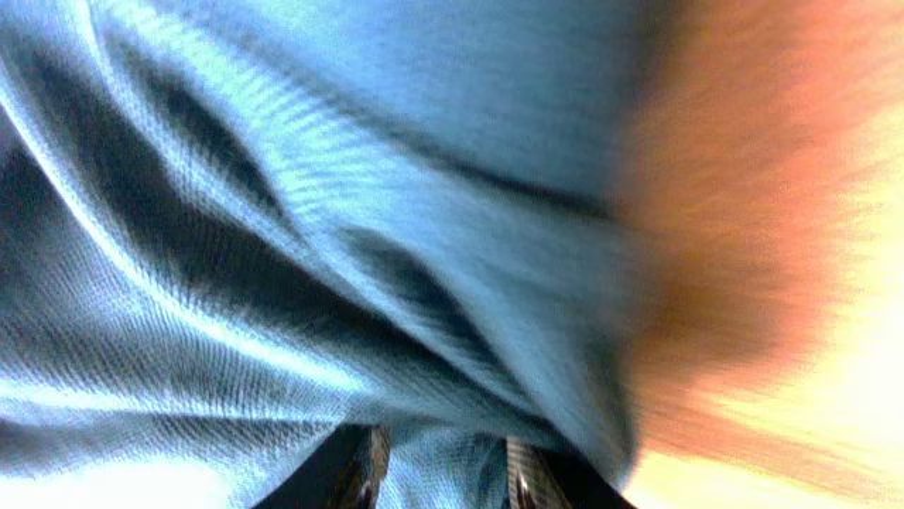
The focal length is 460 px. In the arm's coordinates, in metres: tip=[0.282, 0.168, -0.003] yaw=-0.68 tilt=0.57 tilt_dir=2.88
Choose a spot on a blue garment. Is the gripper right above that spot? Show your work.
Blue garment: at (321, 238)
Where the gripper would land: (462, 398)
Gap right in the picture ~ -0.038 m
Gap up in the picture ~ 0.027 m
Picture right, in the arm's axes = (cos(yaw), sin(yaw)) = (cos(-0.68), sin(-0.68)) = (0.778, -0.629)
Picture up, in the arm's axes = (-sin(yaw), cos(yaw)) = (0.629, 0.778)
Move = gap right * picture right + gap up * picture up = -0.038 * (0.778, -0.629) + 0.027 * (0.629, 0.778) = (-0.013, 0.045) m
Goal = tip + move = (0.282, 0.168) + (-0.013, 0.045) = (0.269, 0.213) m
Length of the move = sqrt((-0.013)**2 + 0.045**2) = 0.047 m
Lined up (within 0.02 m)? 0.047 >= 0.02, so no
